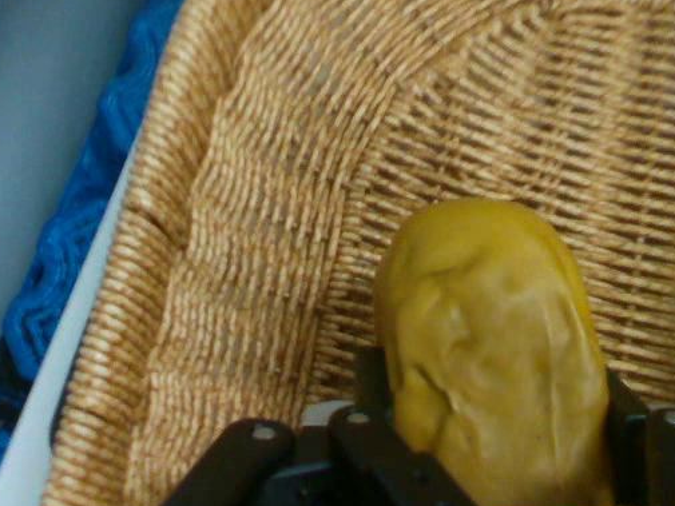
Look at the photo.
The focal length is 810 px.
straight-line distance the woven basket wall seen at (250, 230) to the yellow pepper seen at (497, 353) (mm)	104
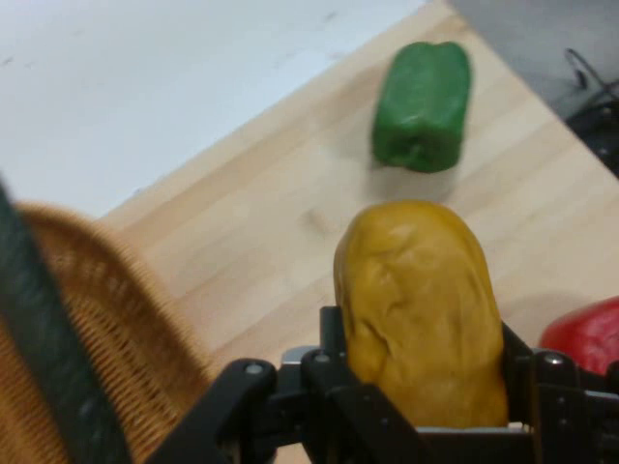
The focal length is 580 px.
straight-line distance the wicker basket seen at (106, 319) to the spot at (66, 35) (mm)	275
